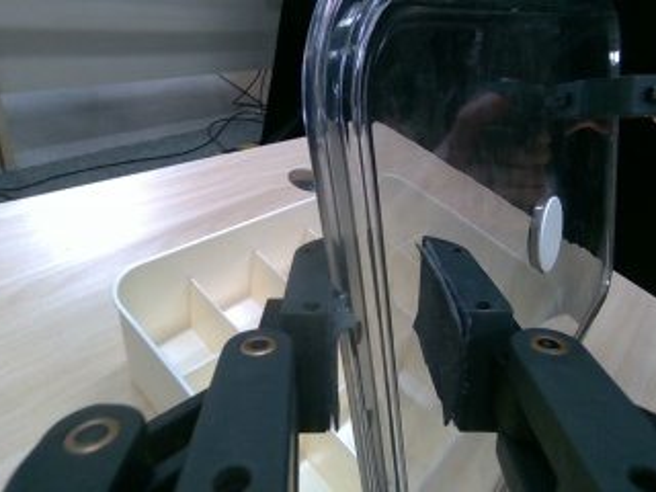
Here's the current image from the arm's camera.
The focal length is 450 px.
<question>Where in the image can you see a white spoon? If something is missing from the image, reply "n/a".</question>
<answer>n/a</answer>
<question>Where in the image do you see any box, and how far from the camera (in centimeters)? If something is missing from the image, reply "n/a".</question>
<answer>(187,298), 31.8 centimeters</answer>
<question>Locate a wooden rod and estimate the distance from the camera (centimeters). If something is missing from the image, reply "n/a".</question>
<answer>n/a</answer>
